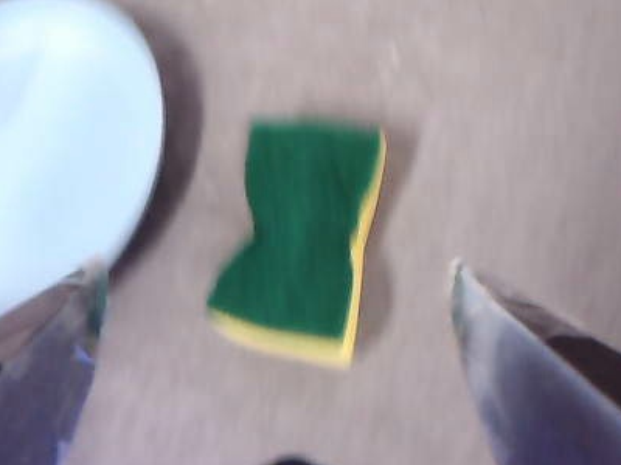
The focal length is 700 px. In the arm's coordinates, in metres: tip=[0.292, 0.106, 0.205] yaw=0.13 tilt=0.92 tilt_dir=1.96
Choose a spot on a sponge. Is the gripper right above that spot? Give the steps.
Sponge: at (306, 233)
Spot straight below the gripper: (416, 420)
Error right in the picture ≈ -0.038 m
Error up in the picture ≈ 0.075 m
Picture right, in the arm's axes = (cos(yaw), sin(yaw)) = (cos(0.13), sin(0.13)) = (0.992, 0.130)
Picture up, in the arm's axes = (-sin(yaw), cos(yaw)) = (-0.130, 0.992)
Move = error right · picture right + error up · picture up = -0.038 · (0.992, 0.130) + 0.075 · (-0.130, 0.992) = (-0.047, 0.069) m
Goal = tip + move = (0.292, 0.106) + (-0.047, 0.069) = (0.245, 0.175) m
Length of the move = √((-0.047)² + 0.069²) = 0.083 m
Lined up (within 0.02 m)? 0.083 ≥ 0.02, so no
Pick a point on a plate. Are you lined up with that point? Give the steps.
Plate: at (5, 165)
Spot straight below the gripper: (416, 420)
Error right in the picture ≈ -0.233 m
Error up in the picture ≈ 0.149 m
Picture right, in the arm's axes = (cos(yaw), sin(yaw)) = (cos(0.13), sin(0.13)) = (0.992, 0.130)
Picture up, in the arm's axes = (-sin(yaw), cos(yaw)) = (-0.130, 0.992)
Move = error right · picture right + error up · picture up = -0.233 · (0.992, 0.130) + 0.149 · (-0.130, 0.992) = (-0.251, 0.118) m
Goal = tip + move = (0.292, 0.106) + (-0.251, 0.118) = (0.041, 0.224) m
Length of the move = √((-0.251)² + 0.118²) = 0.277 m
Lined up (within 0.02 m)? 0.277 ≥ 0.02, so no
